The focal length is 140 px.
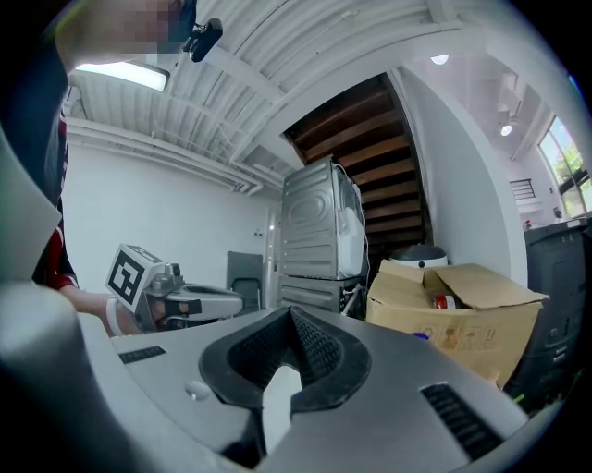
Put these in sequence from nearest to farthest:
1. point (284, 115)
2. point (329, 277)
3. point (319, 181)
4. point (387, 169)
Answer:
point (329, 277)
point (319, 181)
point (284, 115)
point (387, 169)

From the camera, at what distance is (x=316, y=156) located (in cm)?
150.9

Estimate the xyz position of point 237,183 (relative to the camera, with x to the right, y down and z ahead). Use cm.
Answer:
(-100.2, -91.6, 220.6)

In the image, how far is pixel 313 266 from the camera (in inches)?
33.15

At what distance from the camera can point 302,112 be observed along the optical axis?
105.6cm

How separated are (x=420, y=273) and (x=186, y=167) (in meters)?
2.77

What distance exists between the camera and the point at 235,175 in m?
1.98

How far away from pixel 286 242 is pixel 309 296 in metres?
0.41

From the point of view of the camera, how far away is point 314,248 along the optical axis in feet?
2.79

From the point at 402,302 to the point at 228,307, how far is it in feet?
1.65

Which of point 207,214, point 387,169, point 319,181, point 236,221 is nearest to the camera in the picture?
point 319,181

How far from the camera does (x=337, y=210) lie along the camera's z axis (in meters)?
0.82

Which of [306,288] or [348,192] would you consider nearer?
[306,288]

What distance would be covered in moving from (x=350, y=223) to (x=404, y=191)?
44.36 inches

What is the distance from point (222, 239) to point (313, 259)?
1.71m

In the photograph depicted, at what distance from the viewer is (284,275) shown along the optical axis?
3.232 ft

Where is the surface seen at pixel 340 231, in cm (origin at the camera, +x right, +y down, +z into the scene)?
(27.0, -3.1, 81.1)

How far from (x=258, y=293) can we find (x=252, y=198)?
1.71 metres

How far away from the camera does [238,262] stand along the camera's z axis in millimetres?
1992

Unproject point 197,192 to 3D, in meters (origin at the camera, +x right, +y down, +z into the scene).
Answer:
(-1.494, -0.672, 1.817)

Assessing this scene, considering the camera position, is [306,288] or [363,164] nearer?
[306,288]

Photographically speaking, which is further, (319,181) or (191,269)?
(191,269)

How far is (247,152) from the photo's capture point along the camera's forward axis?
5.182 feet
